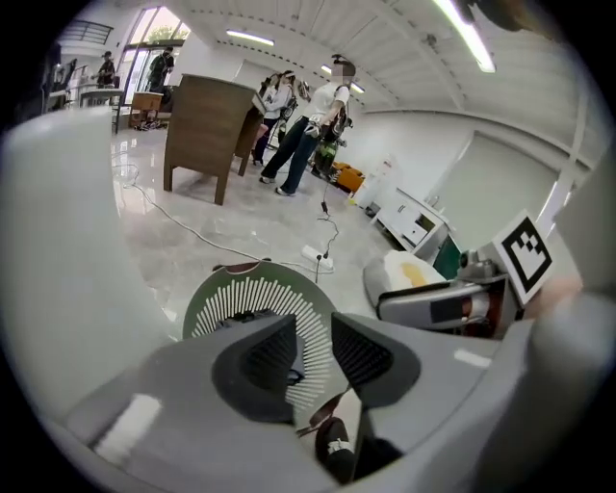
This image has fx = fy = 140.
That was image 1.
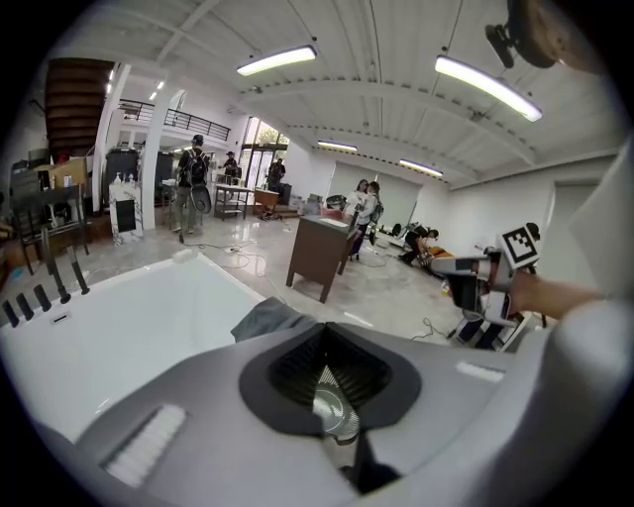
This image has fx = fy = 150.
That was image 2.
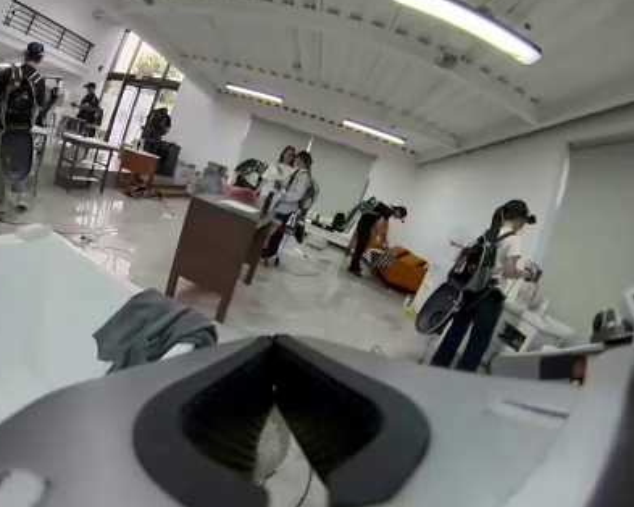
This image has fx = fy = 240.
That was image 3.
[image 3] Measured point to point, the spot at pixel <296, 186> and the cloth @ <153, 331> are 255.5 cm apart.
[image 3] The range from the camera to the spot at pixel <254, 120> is 425.1 cm.
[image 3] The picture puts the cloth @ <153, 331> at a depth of 49.0 cm.
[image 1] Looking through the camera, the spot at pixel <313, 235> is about 116.8 cm away.
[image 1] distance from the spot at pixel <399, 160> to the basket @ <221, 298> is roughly 361.9 cm
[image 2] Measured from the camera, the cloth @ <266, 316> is 46.7 cm away.
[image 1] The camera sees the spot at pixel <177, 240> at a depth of 55.0 cm.
